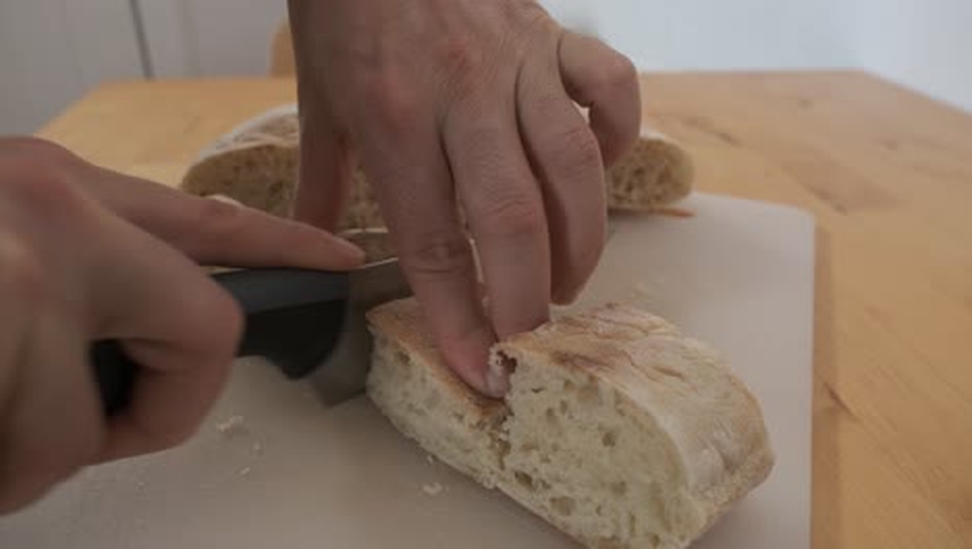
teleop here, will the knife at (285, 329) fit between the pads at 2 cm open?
no
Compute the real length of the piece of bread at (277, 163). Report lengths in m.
I'd guess 0.229 m.
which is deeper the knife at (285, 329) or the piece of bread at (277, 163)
That's the piece of bread.
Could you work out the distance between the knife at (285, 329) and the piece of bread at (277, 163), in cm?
I get 18.7 cm.
